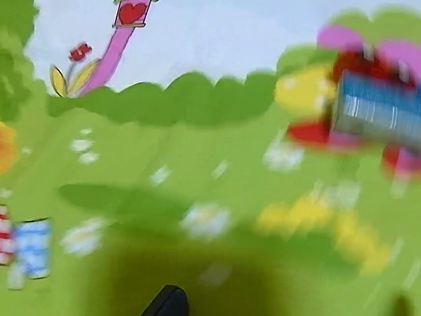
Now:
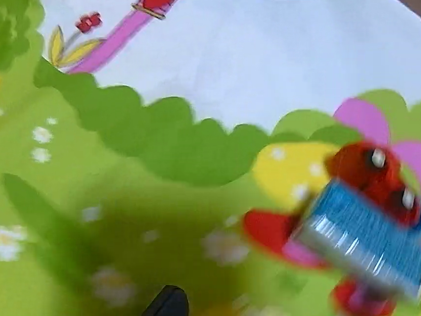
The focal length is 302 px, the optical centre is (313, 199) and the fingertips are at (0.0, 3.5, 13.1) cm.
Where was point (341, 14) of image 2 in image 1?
out of view
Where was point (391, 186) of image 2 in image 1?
[387, 74]
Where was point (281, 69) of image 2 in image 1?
[261, 25]
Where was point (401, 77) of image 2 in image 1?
out of view
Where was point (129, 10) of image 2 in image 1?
[112, 30]
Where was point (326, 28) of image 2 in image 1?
out of view
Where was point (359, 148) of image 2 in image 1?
[348, 55]
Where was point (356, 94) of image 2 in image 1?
[327, 21]
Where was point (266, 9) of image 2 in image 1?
out of view
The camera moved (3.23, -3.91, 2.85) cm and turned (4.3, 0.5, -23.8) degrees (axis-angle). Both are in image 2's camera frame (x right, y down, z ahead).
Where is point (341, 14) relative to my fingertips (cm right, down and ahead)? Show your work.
In image 1: out of view, so can't triangulate
Depth by eye ≈ 18.5 cm
Right of the camera ≈ 2.0 cm
Down from the camera ≈ -13.0 cm
Offset = (right, down, depth) − fingertips = (2.0, -13.0, 18.5) − (0.0, 3.5, 13.1) = (2.0, -16.5, 5.4) cm
Would the fingertips close on that exact spot? no
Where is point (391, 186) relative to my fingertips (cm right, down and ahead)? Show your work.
In image 1: (387, 74)
Lens distortion: too large to triangulate
Depth by eye ≈ 15.6 cm
Right of the camera = (x − centre x) × depth / focal length = (391 − 313) × 15.6 / 302 = 4.0 cm
Down from the camera = (y − centre y) × depth / focal length = (186 − 199) × 15.6 / 302 = -0.7 cm
Offset = (right, down, depth) − fingertips = (4.0, -0.7, 15.6) − (0.0, 3.5, 13.1) = (4.0, -4.2, 2.5) cm
Would the fingertips close on that exact spot? no
